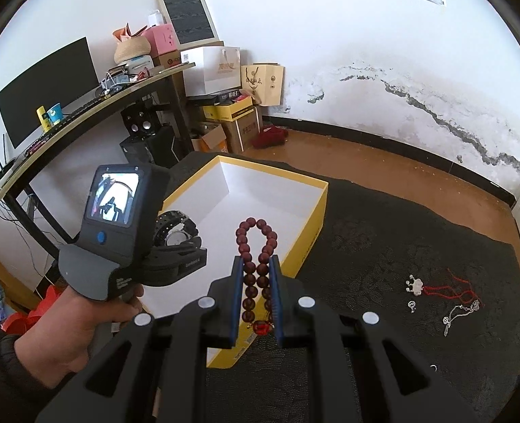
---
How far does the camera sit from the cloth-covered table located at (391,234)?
Roughly 36.0 cm
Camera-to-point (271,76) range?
Roughly 131.6 cm
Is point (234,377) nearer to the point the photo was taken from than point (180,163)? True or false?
True
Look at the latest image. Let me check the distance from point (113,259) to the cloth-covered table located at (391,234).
Roughly 44.6 cm
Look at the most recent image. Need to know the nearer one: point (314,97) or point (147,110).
Point (147,110)
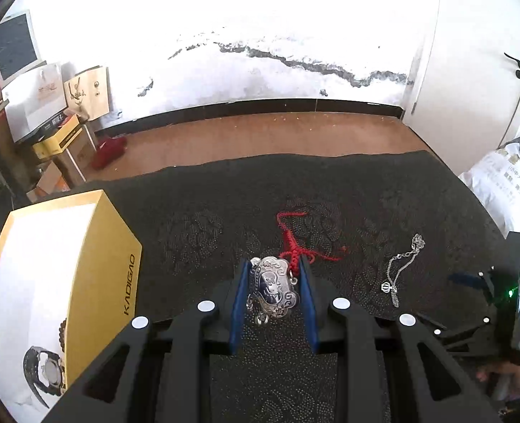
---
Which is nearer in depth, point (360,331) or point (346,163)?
Point (360,331)
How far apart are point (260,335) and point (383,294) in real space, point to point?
Roughly 15.3 cm
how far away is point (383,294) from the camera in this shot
Roughly 22.0 cm
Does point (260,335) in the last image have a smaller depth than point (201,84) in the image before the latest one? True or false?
True
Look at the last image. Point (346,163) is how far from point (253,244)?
Roughly 23.5 cm
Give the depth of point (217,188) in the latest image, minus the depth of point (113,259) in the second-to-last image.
21.4 cm
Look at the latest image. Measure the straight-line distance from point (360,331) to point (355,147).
Roughly 133.3 cm
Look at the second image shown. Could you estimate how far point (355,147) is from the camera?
Roughly 120.2 cm
